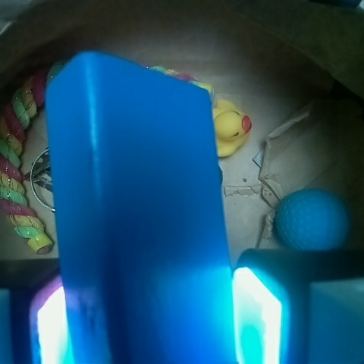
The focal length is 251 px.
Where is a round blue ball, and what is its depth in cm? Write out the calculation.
Location: (312, 219)
Opposite edges: (275, 219), (348, 219)
Span in the image = 348 - 275 = 73 px
Physical span ≈ 4.0 cm
Depth = focal length * physical span / span in the image = 251 * 4.0 / 73 = 13.8 cm
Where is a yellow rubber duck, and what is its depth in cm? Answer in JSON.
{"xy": [229, 128], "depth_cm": 14.1}
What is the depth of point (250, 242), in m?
0.168
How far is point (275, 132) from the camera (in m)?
0.152
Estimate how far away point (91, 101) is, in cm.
5.3
